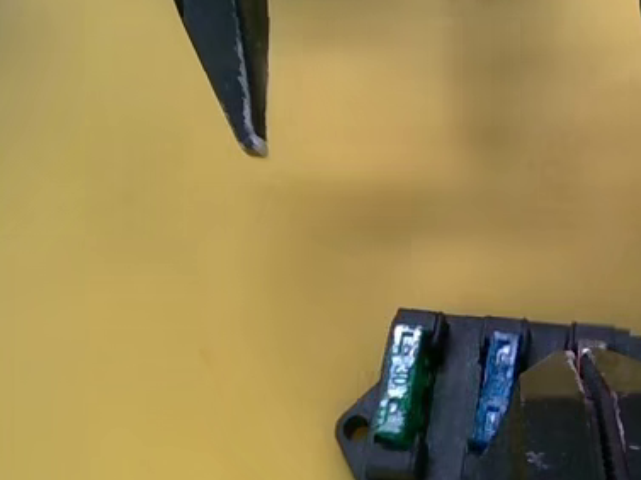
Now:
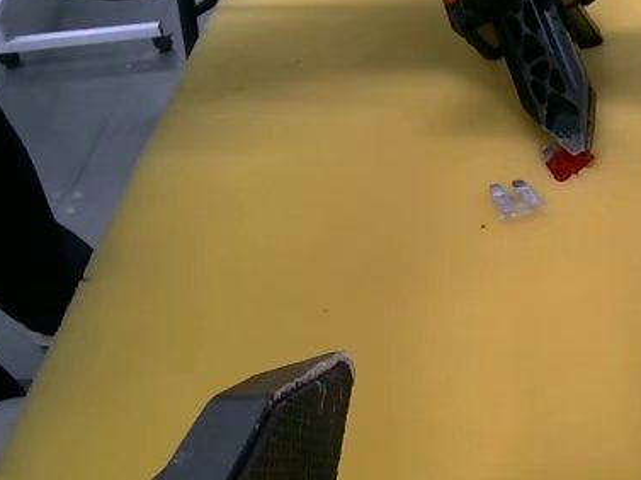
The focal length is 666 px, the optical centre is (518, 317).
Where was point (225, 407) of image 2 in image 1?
on the gripper
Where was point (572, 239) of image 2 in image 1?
[565, 3]
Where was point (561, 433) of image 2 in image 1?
[550, 224]
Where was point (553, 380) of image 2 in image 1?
[540, 164]
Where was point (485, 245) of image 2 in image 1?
[454, 14]
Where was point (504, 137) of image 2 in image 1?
out of view
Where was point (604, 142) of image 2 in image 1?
out of view
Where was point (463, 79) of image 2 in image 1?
out of view
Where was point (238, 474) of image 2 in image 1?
on the gripper
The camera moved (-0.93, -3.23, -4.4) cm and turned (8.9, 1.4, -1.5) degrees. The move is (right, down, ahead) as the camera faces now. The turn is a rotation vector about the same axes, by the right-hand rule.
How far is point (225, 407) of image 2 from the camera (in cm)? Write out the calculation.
Match in image 1: it moves with the camera, so can't triangulate
Depth ~ 7.3 cm
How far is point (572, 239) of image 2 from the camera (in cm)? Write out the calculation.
Match in image 1: (565, 3)
Lens distortion: small
Without the rotation = (565, 3) rotated by (-8.9, -1.4, 1.5) degrees = (553, 123)
Disparity in y = 123 - 239 = -116 px
Pixels from centre = 123 - 317 = -194 px
Depth = (focal length * move down - pixels from centre * move ahead) / disparity = (666 * (-3.23) - (-194) * (-4.4)) / (-116) = (-2151.18 - 853.6) / (-116) = -3004.78 / (-116) = 25.9 cm
